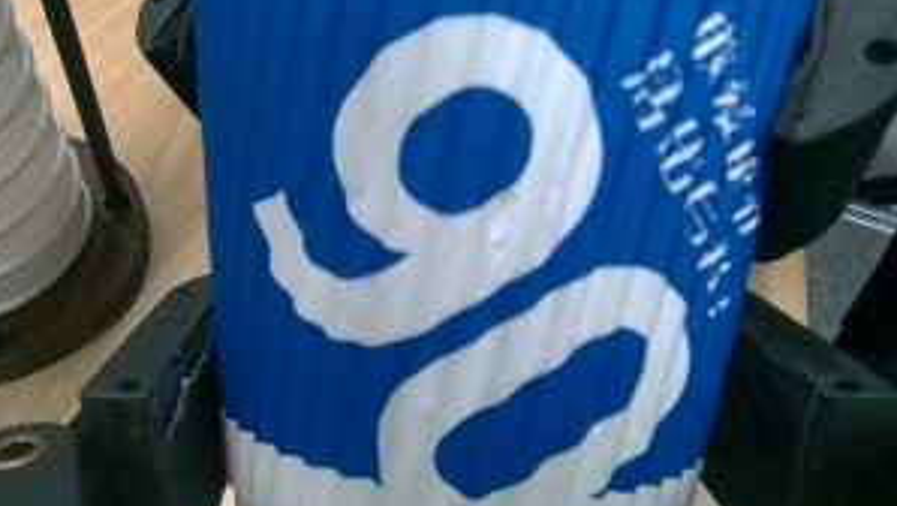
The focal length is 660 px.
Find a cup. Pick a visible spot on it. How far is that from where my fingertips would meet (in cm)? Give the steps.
Where the fingertips would meet: pixel (438, 320), depth ≈ 11.4 cm
Cup: pixel (495, 82), depth ≈ 5.0 cm
Ahead = object depth - fingertip depth = 5.0 - 11.4 = -6.4 cm
Right of the fingertips ≈ -0.1 cm
Down from the fingertips ≈ -2.2 cm
Straight-line distance = √(ahead² + right² + down²) = √((-6.4)² + (-0.1)² + (-2.2)²) = 6.8 cm
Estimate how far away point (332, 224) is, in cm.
5.6
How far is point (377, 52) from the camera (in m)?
0.050
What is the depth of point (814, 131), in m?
0.061
